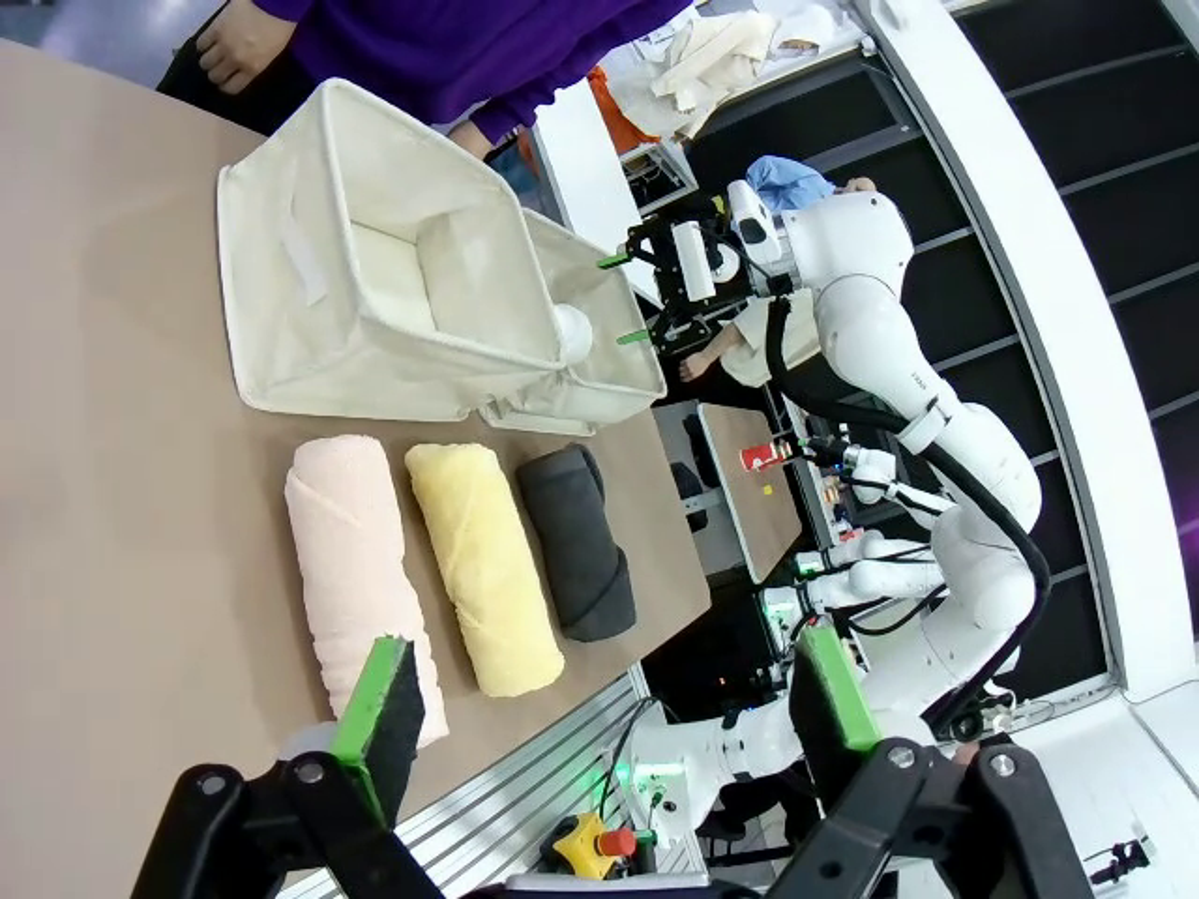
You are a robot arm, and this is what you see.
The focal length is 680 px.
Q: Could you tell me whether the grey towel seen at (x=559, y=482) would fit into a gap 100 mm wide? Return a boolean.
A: true
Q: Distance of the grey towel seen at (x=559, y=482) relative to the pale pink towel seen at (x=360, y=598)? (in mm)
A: 326 mm
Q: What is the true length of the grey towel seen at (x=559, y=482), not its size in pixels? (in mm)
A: 202 mm
